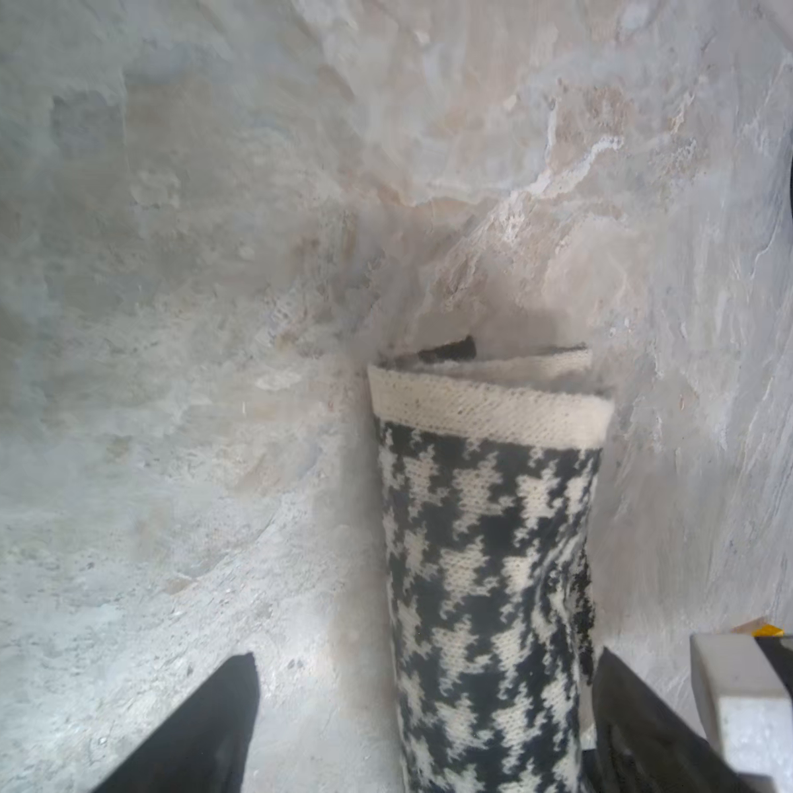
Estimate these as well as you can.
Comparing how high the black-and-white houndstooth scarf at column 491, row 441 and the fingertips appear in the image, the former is higher.
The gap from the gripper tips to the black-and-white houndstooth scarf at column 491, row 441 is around 0.067 m.
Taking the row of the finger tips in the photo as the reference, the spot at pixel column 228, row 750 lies below it.
